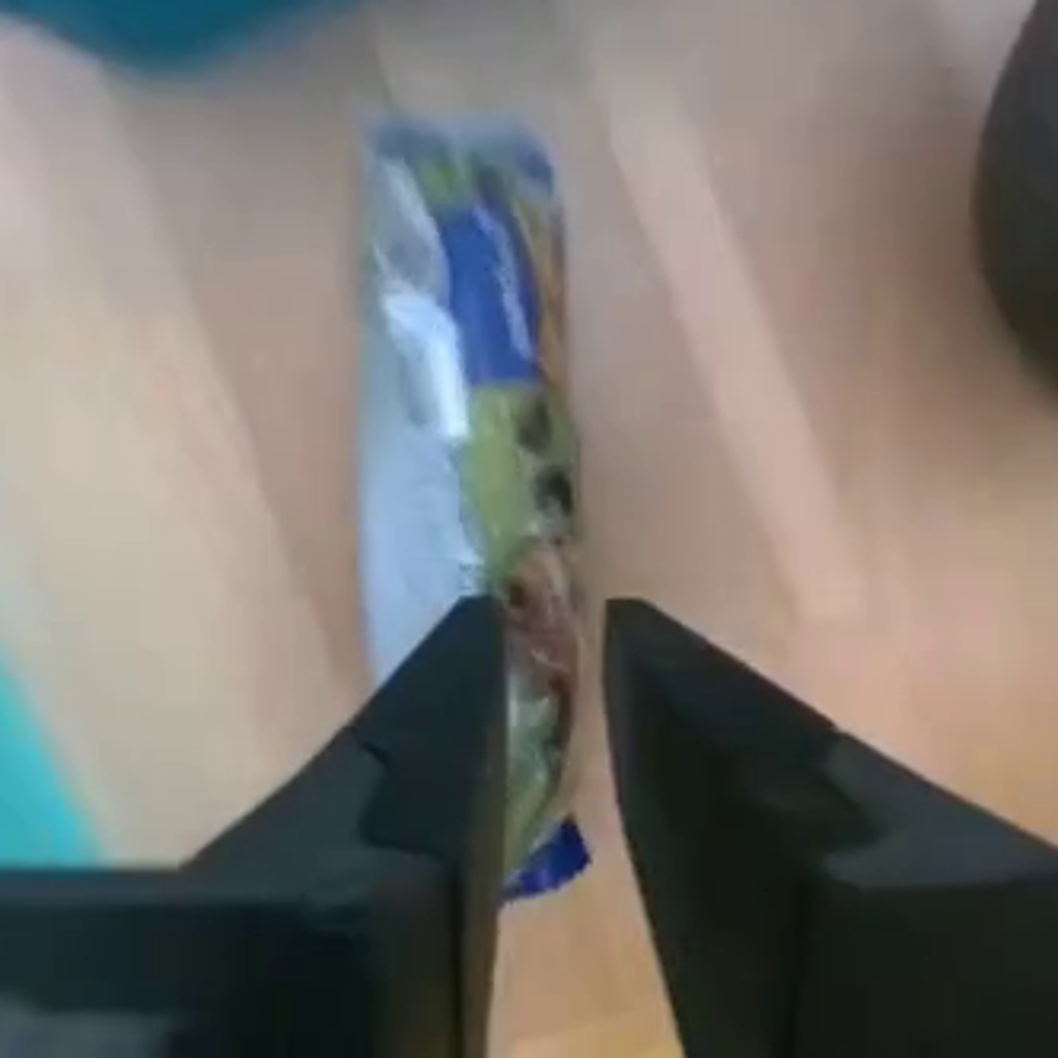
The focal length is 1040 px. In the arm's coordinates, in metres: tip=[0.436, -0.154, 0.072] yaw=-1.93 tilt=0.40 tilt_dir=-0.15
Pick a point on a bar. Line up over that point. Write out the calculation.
Bar: at (466, 485)
Going straight down, the gripper lands at: (559, 620)
Error right in the picture ≈ -0.014 m
Error up in the picture ≈ 0.019 m
Picture right, in the arm's axes = (cos(yaw), sin(yaw)) = (cos(-1.93), sin(-1.93)) = (-0.352, -0.936)
Picture up, in the arm's axes = (-sin(yaw), cos(yaw)) = (0.936, -0.352)
Move = error right × picture right + error up × picture up = -0.014 × (-0.352, -0.936) + 0.019 × (0.936, -0.352) = (0.023, 0.006) m
Goal = tip + move = (0.436, -0.154) + (0.023, 0.006) = (0.459, -0.148) m
Distance to move = √(0.023² + 0.006²) = 0.024 m
Lined up before the move (within 0.02 m)? 0.024 ≥ 0.02, so no
